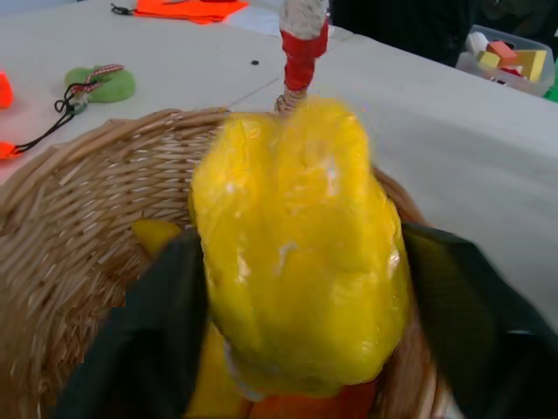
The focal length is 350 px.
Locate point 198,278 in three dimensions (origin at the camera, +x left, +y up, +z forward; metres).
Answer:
(0.017, -0.015, 0.075)

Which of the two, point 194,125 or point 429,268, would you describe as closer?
point 429,268

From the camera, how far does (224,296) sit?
0.073m

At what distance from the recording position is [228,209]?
77 millimetres

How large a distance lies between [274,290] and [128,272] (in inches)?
6.94

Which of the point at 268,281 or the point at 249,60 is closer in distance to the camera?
the point at 268,281

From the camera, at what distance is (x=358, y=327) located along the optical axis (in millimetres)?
70

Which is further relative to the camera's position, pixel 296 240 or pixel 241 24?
pixel 241 24

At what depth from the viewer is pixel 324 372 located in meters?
0.073

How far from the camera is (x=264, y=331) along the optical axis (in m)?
0.073

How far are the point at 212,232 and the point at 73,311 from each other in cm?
15.4

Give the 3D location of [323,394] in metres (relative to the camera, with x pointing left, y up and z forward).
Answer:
(-0.010, -0.043, 0.080)

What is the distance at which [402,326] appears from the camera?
7.9 centimetres

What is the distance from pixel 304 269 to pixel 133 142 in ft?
0.523

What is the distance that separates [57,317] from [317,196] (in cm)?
17.1

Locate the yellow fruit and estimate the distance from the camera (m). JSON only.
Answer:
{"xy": [297, 253], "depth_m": 0.071}

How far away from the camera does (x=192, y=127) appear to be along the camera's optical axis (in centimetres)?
20.6

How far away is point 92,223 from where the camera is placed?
19.6 cm
